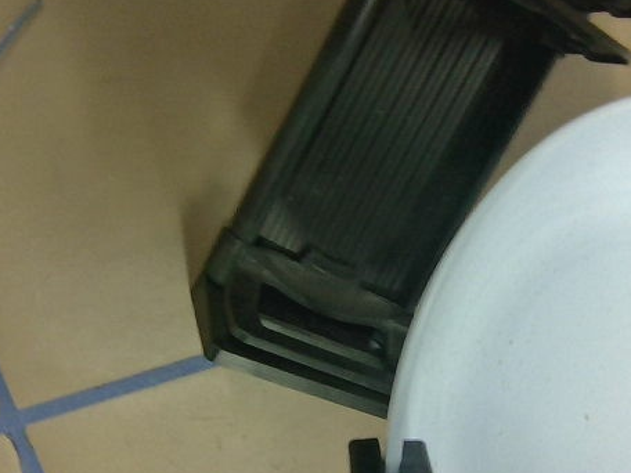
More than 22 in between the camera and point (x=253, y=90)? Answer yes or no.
no
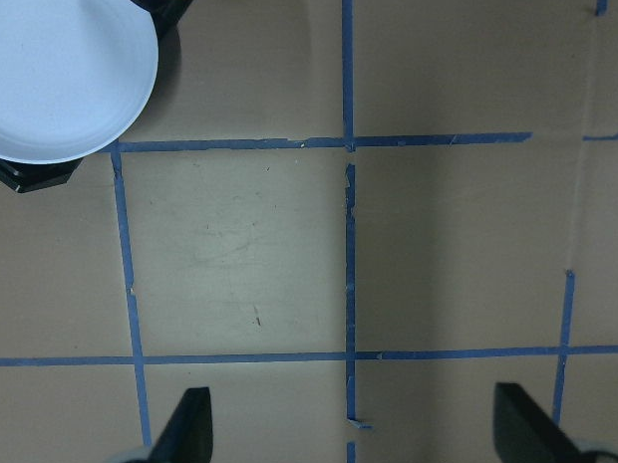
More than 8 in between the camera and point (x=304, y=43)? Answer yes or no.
yes
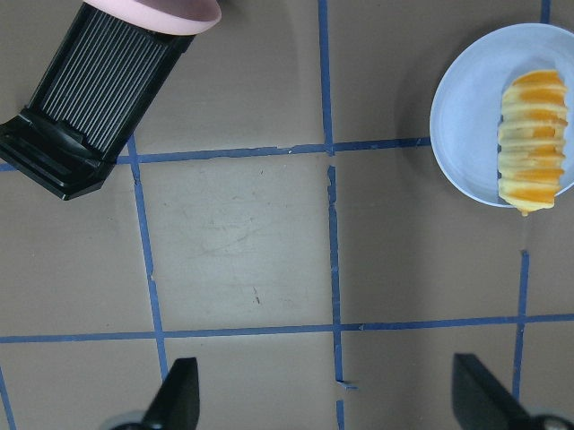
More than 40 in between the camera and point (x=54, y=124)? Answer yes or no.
no
